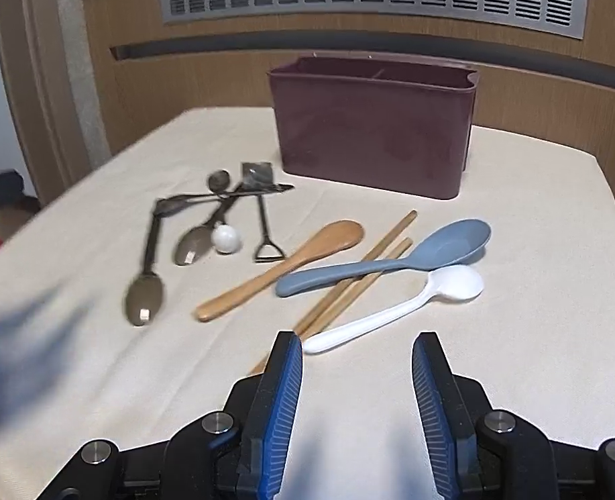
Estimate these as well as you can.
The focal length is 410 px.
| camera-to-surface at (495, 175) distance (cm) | 38.2 |
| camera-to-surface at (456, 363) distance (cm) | 21.7 |
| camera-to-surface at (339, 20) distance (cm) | 46.2 |
